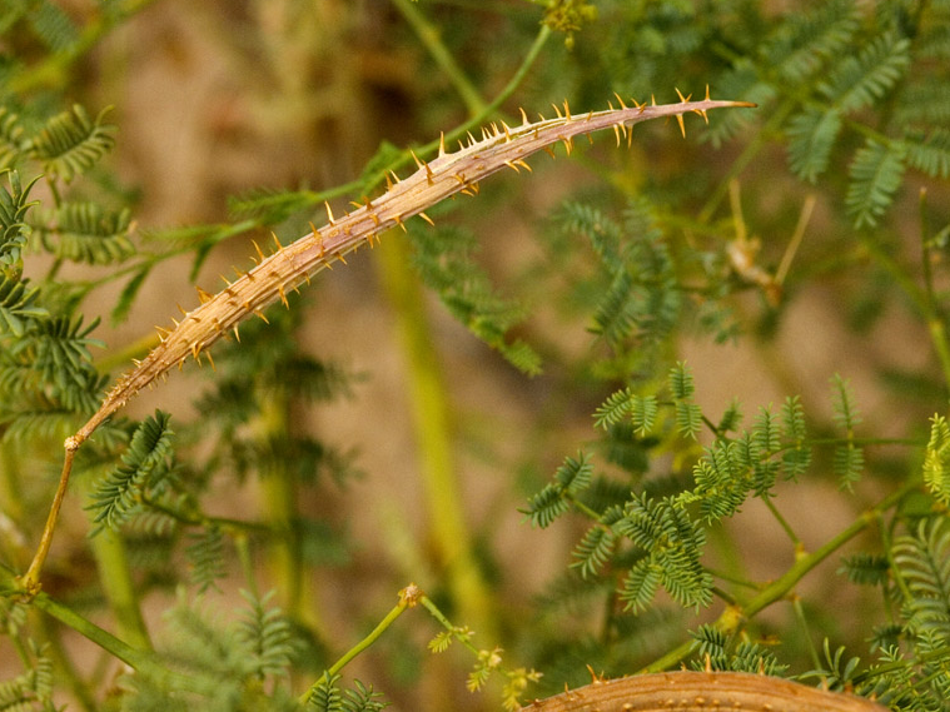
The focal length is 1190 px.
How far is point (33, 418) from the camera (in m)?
0.14
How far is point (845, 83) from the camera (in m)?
0.15
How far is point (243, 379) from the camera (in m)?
0.16
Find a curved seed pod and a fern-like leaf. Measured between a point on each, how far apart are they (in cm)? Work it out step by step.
Curved seed pod: at (364, 232), depth: about 13.0 cm
Fern-like leaf: at (132, 474), depth: about 12.7 cm
Gap across the image: about 3.6 cm
Depth gap = 13.0 - 12.7 = 0.3 cm
Straight-line distance = sqrt(gap across the image^2 + depth gap^2) = sqrt(3.6^2 + 0.3^2) = 3.6 cm
